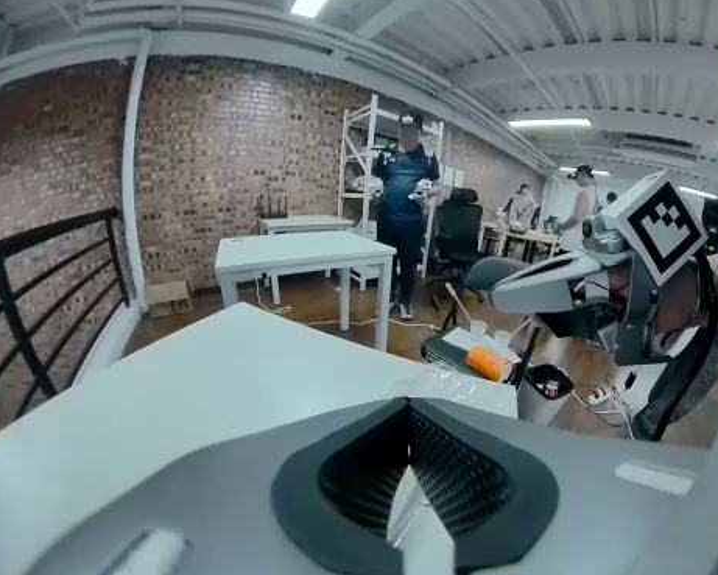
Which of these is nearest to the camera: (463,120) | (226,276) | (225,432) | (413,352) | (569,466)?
(569,466)

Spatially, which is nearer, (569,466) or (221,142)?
(569,466)

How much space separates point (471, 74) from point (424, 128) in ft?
3.737

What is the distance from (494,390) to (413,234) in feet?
5.316

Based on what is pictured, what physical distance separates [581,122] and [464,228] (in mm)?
2179

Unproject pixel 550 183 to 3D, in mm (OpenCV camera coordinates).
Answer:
(4298, -2463, 4056)

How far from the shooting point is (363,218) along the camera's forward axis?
2267mm

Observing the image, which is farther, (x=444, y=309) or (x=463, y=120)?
(x=463, y=120)

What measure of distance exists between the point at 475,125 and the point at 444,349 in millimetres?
4094

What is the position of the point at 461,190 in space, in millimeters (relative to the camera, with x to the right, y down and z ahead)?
(1135, -1113, 2400)

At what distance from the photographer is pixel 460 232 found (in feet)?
7.860

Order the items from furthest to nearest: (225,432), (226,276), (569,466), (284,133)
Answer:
(284,133) > (226,276) > (225,432) > (569,466)

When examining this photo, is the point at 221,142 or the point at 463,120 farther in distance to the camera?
the point at 463,120

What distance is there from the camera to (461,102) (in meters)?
2.531

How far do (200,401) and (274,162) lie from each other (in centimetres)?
244.6

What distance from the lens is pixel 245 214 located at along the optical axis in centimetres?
224.1

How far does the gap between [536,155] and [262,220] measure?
17.316ft

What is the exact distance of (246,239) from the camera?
1256mm

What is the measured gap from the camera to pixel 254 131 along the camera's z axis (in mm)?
2001

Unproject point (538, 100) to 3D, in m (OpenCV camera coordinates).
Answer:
(2.530, -2.866, 2.323)

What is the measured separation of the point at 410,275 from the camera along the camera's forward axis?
1978 millimetres

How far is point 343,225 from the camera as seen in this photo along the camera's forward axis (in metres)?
2.187

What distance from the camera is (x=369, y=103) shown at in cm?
241.1
